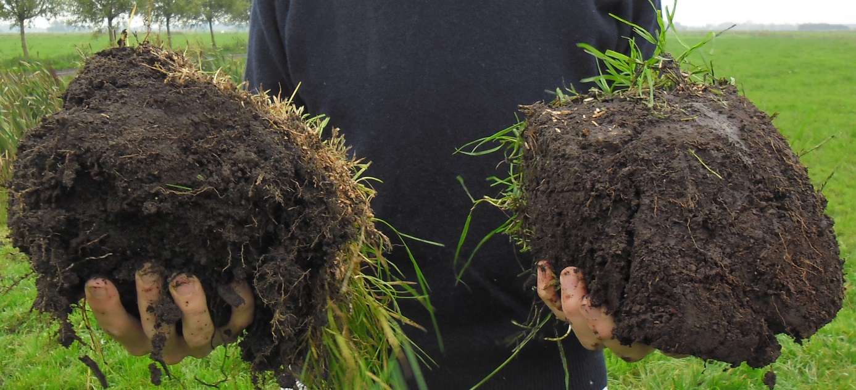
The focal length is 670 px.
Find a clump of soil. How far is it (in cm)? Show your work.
Position in the image: (684, 221)
Opposite edges: (527, 124), (833, 314)
Size in pixels = sqrt((833 - 527)^2 + (314 - 124)^2) = 360 px
Actual size ≈ 18.5 cm
Distance from the camera = focal length * actual size / size in pixels = 670 * 18.5 / 360 = 34.4 cm
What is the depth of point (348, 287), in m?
0.401
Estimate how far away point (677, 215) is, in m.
0.334
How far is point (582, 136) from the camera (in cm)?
36.8
